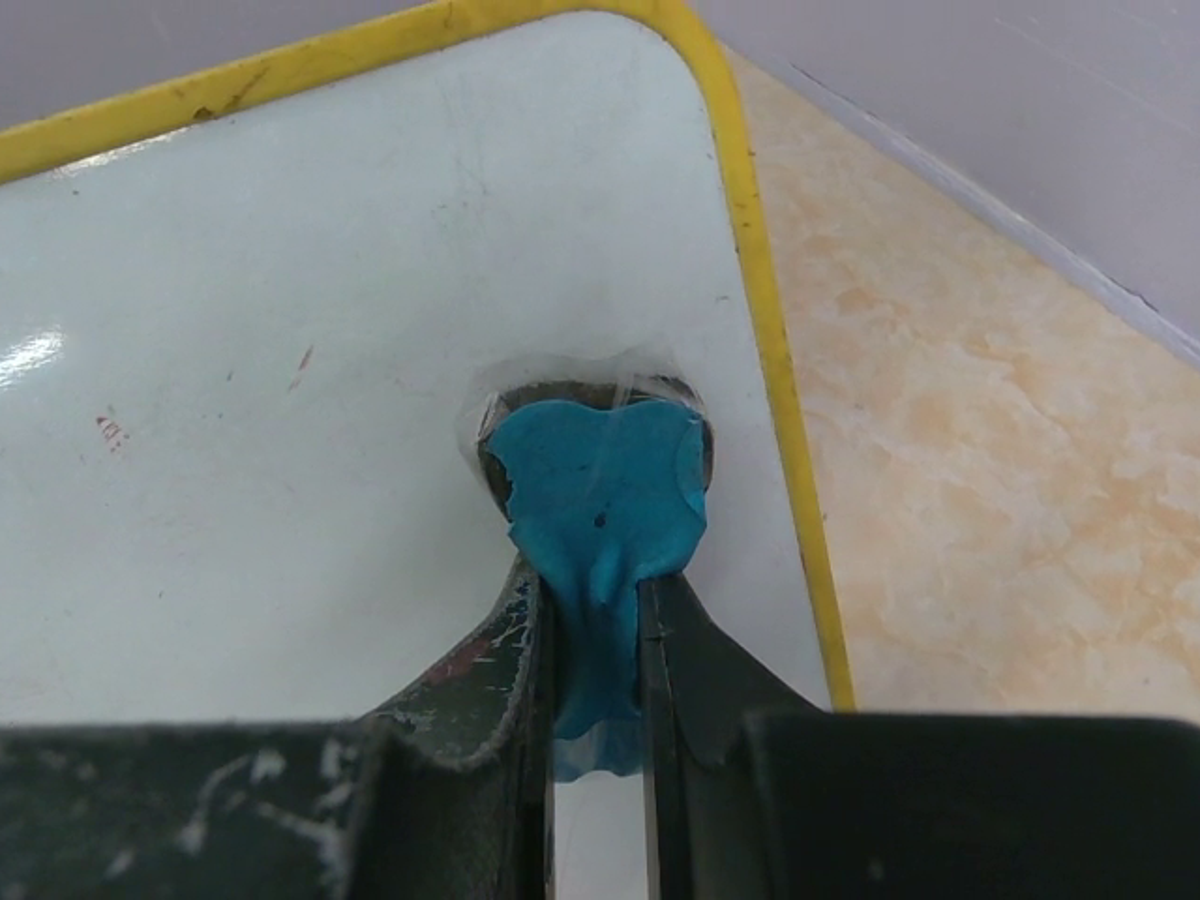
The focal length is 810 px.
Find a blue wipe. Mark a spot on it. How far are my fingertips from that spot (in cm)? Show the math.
Where the fingertips would meet: at (614, 567), depth ≈ 14.9 cm
Blue wipe: at (599, 464), depth ≈ 11.9 cm
Ahead = object depth − fingertip depth = 11.9 − 14.9 = -3.0 cm
Right of the fingertips ≈ -0.1 cm
Down from the fingertips ≈ -1.9 cm
Total distance = √(ahead² + right² + down²) = √((-3.0)² + (-0.1)² + (-1.9)²) = 3.6 cm
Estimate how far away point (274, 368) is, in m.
0.13
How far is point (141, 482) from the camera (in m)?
0.13
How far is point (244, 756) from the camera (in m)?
0.03
